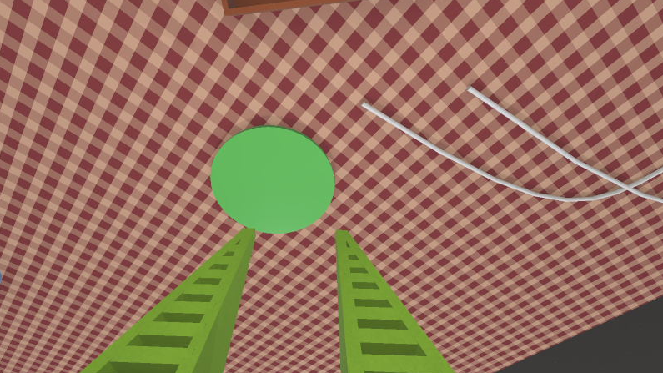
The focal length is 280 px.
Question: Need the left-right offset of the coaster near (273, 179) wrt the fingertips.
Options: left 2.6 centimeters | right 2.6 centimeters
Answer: left 2.6 centimeters

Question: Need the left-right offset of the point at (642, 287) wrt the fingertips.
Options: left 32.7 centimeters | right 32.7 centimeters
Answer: right 32.7 centimeters

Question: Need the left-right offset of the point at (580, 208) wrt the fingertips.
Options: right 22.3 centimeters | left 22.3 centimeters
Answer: right 22.3 centimeters

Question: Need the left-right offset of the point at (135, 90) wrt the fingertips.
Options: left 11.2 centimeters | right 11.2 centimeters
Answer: left 11.2 centimeters

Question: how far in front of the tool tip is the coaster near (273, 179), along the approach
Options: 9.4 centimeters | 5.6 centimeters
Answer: 9.4 centimeters

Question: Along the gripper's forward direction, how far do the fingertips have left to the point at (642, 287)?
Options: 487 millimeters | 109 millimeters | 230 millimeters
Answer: 109 millimeters

